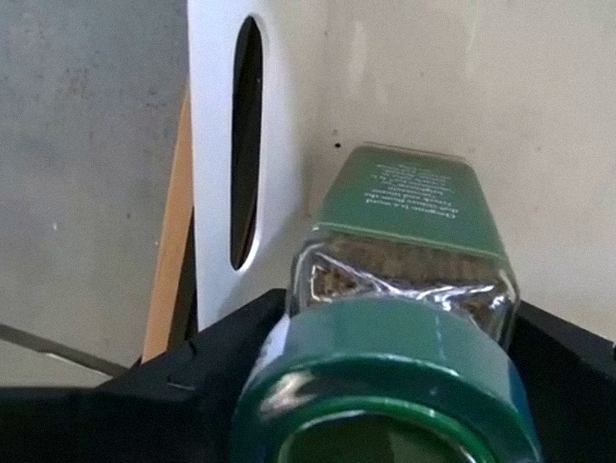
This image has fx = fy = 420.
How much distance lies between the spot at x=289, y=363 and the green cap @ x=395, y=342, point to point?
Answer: 1.6 cm
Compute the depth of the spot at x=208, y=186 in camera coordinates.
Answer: 9.5 cm
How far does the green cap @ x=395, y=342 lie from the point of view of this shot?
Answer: 6.1 cm
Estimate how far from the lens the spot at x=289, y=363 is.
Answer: 6.2 cm
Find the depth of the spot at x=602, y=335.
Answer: 15.3 cm
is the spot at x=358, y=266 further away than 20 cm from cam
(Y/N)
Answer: N
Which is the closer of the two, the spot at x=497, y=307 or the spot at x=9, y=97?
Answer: the spot at x=497, y=307
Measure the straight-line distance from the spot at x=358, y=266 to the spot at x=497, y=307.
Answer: 2.8 cm
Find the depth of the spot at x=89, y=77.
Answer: 89.9 cm
